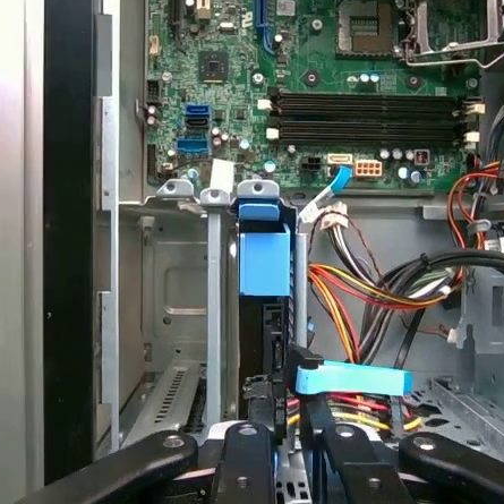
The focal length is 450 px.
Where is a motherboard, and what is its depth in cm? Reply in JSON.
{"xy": [282, 76], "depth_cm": 32.5}
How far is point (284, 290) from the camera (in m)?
0.187
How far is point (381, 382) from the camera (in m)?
0.177
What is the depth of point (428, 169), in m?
0.330
